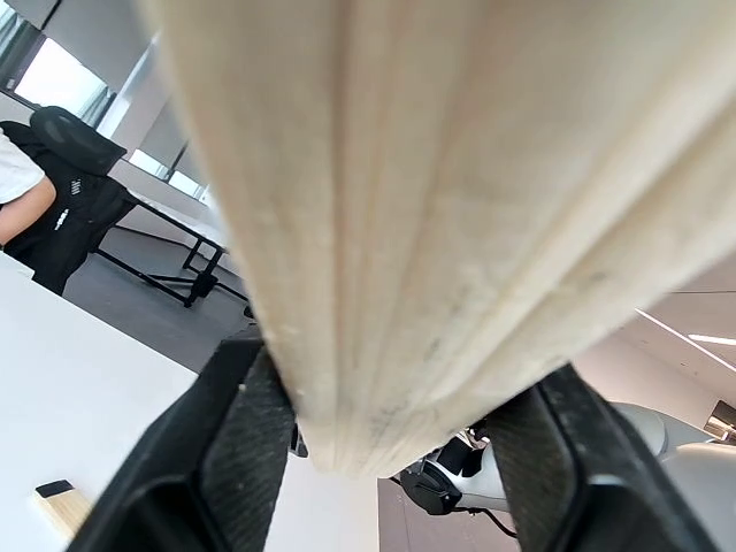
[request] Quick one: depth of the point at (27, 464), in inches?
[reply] ~12.2 inches
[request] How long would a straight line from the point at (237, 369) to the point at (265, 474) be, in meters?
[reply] ~0.021 meters
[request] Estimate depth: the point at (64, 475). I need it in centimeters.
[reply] ~32.3 centimeters
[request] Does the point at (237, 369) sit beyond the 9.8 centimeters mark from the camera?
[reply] No
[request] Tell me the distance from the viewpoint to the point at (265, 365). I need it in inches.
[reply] ~2.6 inches
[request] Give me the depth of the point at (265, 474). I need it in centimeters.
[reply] ~6.6 centimeters
